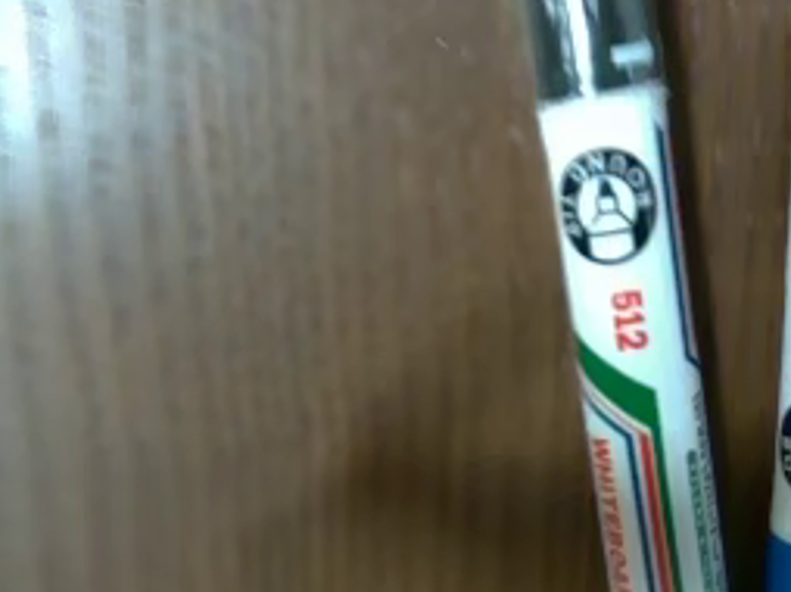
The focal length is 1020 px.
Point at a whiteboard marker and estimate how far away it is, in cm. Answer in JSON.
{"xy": [596, 48], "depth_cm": 11.2}
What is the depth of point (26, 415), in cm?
14.2
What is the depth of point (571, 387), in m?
0.138
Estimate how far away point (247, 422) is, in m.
0.141
